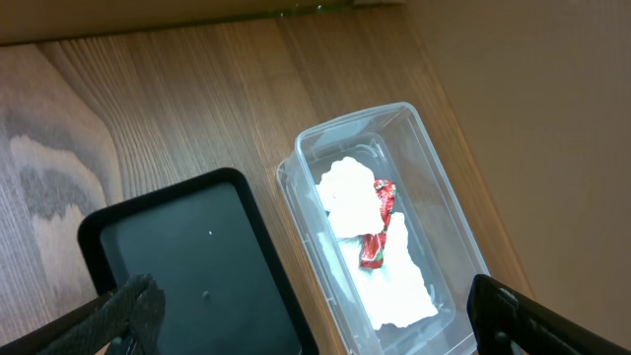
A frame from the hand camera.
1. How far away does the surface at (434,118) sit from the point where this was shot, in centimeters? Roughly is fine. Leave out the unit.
59
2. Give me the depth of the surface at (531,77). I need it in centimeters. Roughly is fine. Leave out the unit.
47
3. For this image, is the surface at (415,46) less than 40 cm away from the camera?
No
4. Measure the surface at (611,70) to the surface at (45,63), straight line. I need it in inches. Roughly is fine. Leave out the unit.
27
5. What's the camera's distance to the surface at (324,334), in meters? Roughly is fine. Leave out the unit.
0.43
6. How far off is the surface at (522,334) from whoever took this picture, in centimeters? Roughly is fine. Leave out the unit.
7
